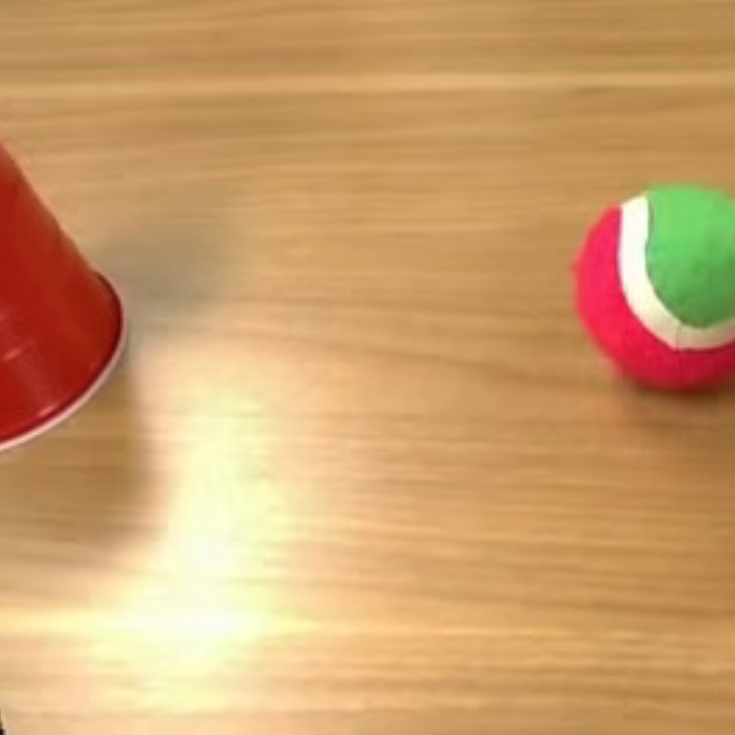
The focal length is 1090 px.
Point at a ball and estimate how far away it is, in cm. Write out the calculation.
Pixel: (680, 276)
Edge pixels: (678, 186), (678, 388)
Span in the image = 388 - 186 = 202 px
True span ~ 6.4 cm
Distance from the camera = focal length * true span / span in the image = 1090 * 6.4 / 202 = 34.5 cm
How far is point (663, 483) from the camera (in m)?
0.346
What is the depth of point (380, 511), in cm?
34.6
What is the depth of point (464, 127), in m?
0.479
